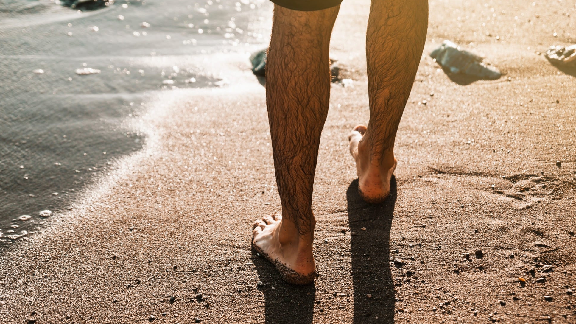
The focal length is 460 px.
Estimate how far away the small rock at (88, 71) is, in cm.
310.7
